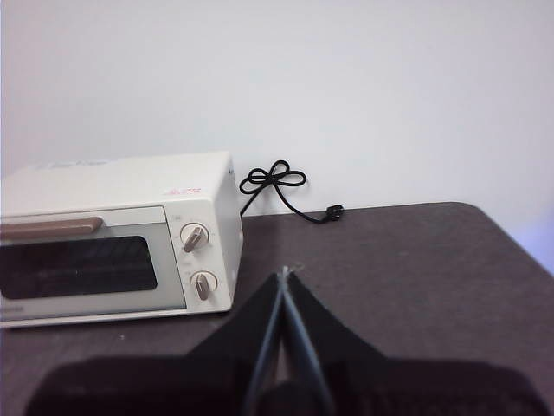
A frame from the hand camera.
Q1. Let me know the depth of the point at [268, 136].
A1. Around 84.1 centimeters.

Q2. Give me the range from the camera to the point at [308, 358].
A2. Around 8.3 centimeters.

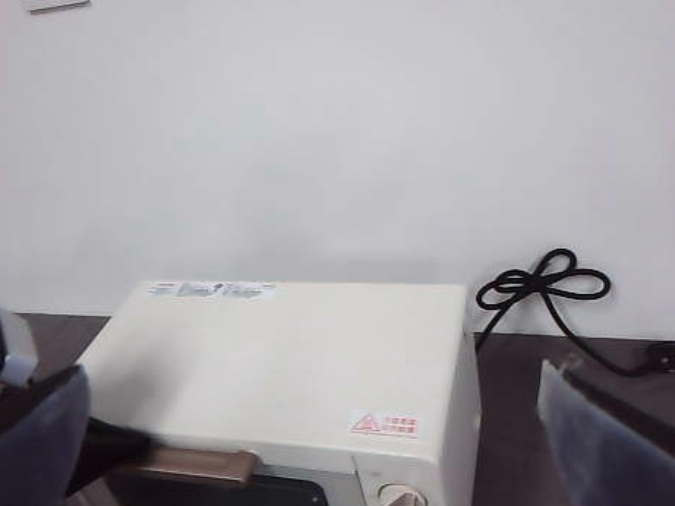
Q3. Let me know the depth of the point at [498, 429].
A3. Around 73.2 centimeters.

Q4. Give me the range from the camera to the point at [145, 294].
A4. Around 71.0 centimeters.

